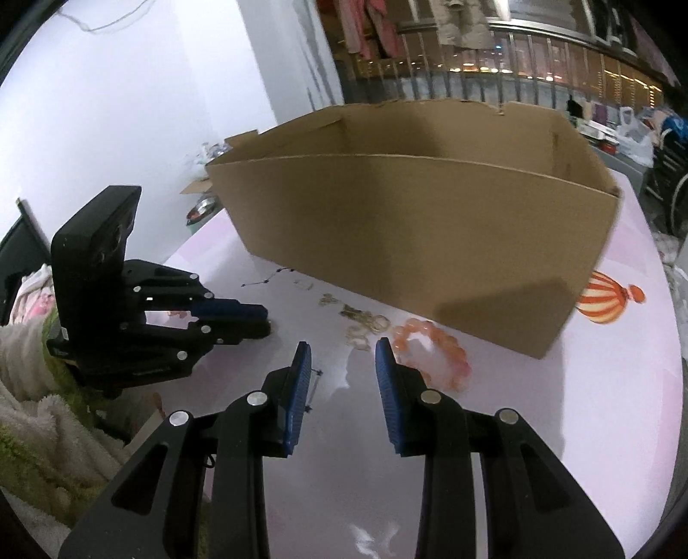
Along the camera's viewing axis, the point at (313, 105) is 1.218 meters out.
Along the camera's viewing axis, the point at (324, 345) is 0.179 meters out.
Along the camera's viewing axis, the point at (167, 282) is 0.184 meters out.
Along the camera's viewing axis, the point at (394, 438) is 0.072 meters out.
